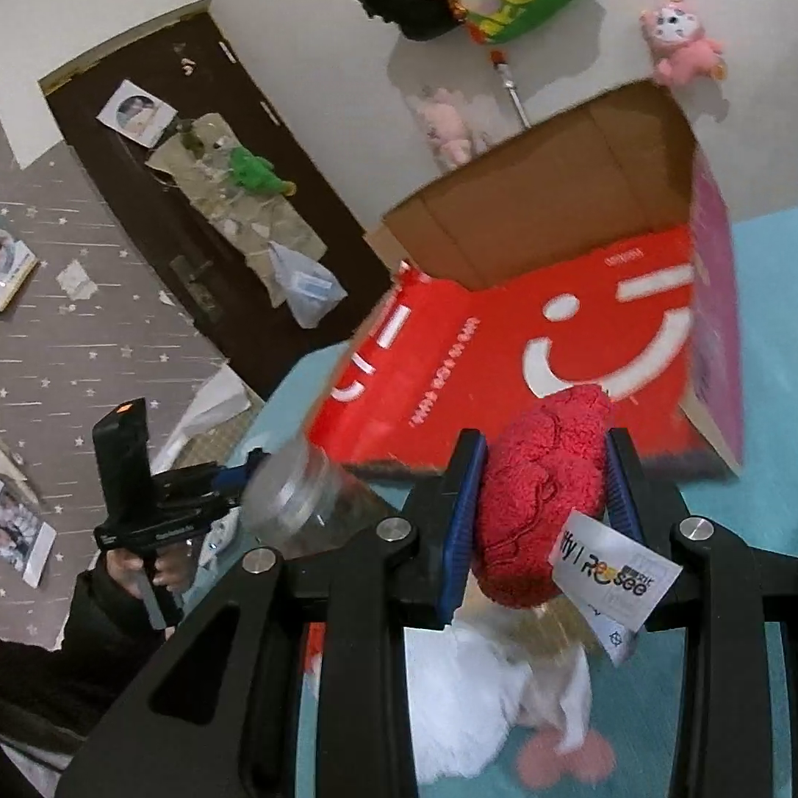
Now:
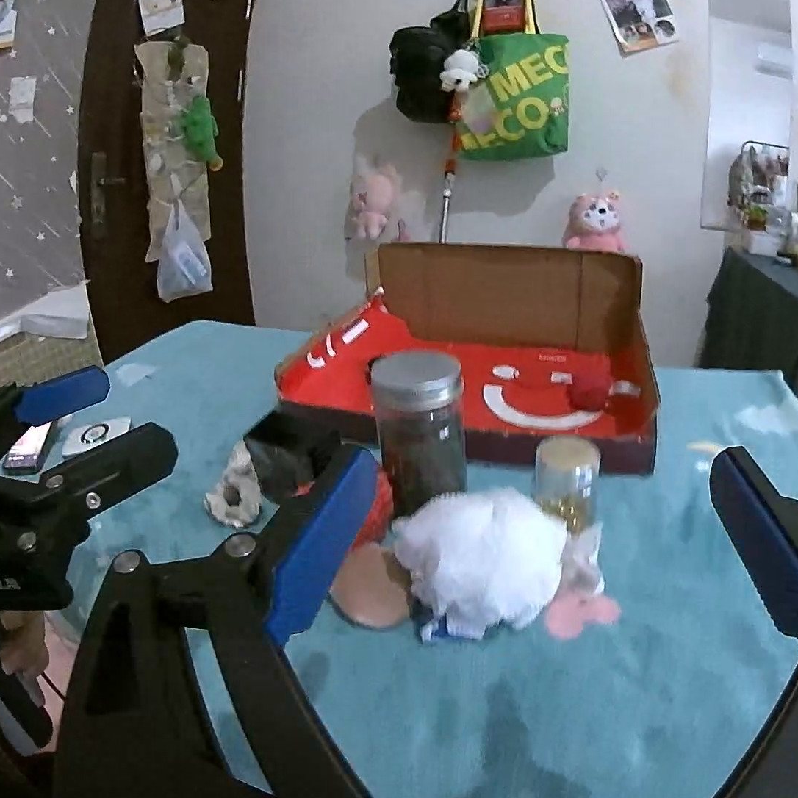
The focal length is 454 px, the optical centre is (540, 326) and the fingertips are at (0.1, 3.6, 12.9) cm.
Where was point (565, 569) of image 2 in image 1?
[524, 715]
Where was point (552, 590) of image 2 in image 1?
[494, 746]
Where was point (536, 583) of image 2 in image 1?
[467, 740]
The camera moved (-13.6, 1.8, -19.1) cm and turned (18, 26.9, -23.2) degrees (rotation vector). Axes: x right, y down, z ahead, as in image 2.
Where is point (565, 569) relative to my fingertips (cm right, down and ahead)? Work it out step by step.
In image 1: (524, 715)
Lens distortion: too large to triangulate
Depth by eye ≈ 24.7 cm
Right of the camera ≈ 1.5 cm
Down from the camera ≈ 14.7 cm
From the fingertips = (right, down, depth) − fingertips = (1.5, 14.7, 24.7) − (0.1, 3.6, 12.9) = (1.4, 11.1, 11.8) cm
Between the fingers? no
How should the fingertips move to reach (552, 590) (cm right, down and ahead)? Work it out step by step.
In image 1: (494, 746)
Lens distortion: too large to triangulate
Depth by eye ≈ 22.0 cm
Right of the camera ≈ 0.6 cm
Down from the camera ≈ 14.6 cm
From the fingertips = (right, down, depth) − fingertips = (0.6, 14.6, 22.0) − (0.1, 3.6, 12.9) = (0.5, 11.0, 9.1) cm
Between the fingers? no
